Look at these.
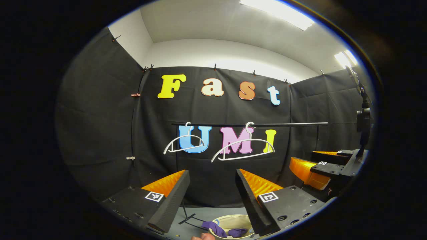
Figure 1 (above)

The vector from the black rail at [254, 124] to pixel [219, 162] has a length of 65 centimeters.
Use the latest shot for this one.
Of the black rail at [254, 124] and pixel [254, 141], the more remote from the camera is pixel [254, 141].
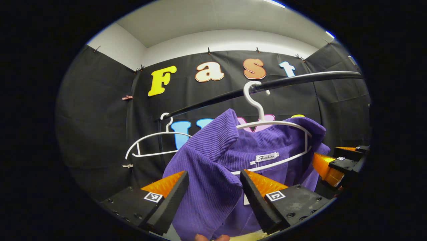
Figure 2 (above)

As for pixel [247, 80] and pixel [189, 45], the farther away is pixel [189, 45].
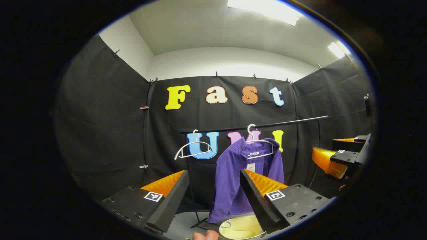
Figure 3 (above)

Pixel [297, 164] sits 89 centimeters from the camera.
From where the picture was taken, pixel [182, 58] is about 166 centimeters away.
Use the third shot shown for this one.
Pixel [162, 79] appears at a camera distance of 119 centimeters.
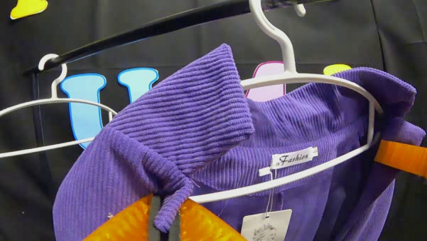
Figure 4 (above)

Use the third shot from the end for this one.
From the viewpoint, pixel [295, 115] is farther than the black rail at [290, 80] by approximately 52 centimeters.
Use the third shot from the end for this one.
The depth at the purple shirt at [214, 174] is 13 centimeters.
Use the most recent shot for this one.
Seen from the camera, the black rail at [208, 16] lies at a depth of 19 centimeters.
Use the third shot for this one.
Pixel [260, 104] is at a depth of 113 centimeters.
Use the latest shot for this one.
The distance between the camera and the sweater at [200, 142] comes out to 13 centimeters.
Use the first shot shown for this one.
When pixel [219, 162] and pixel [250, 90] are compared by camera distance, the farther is pixel [250, 90].
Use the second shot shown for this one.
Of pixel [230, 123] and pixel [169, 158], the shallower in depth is pixel [230, 123].
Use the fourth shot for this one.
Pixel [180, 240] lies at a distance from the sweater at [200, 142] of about 6 centimeters.
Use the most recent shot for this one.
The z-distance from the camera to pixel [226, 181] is 18 centimeters.
